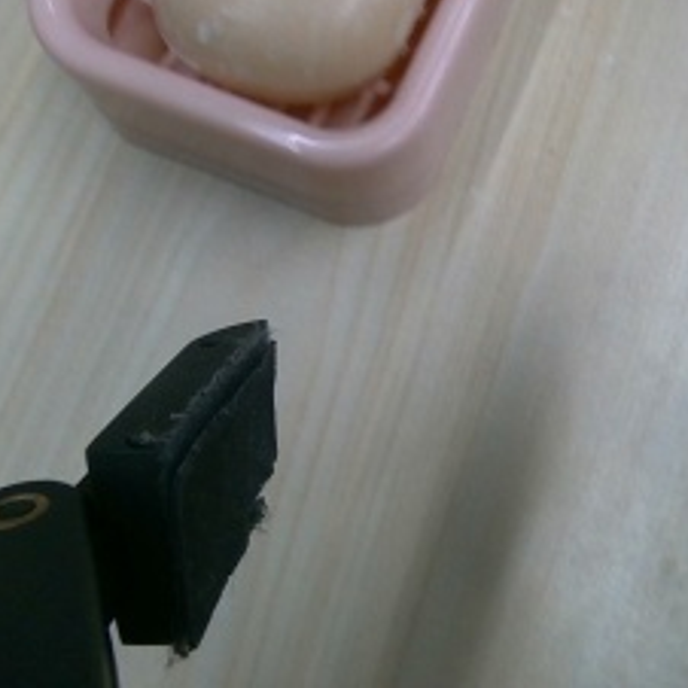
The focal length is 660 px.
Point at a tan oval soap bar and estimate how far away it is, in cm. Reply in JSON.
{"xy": [287, 25], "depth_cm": 12.0}
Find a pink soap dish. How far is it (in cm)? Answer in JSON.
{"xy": [345, 159], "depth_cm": 12.4}
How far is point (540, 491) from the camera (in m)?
0.148
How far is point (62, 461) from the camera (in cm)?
14.7
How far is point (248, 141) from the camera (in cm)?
12.8
